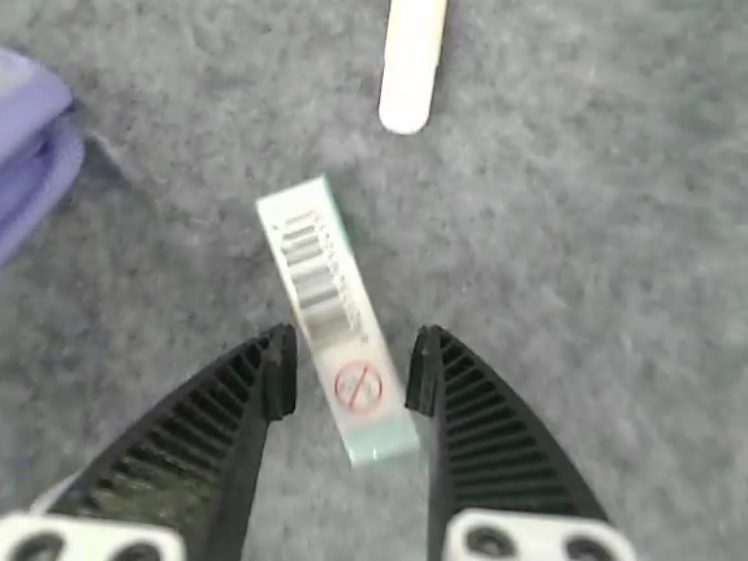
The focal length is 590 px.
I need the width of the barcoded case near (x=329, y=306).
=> 16 millimetres
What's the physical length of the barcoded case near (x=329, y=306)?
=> 60 millimetres
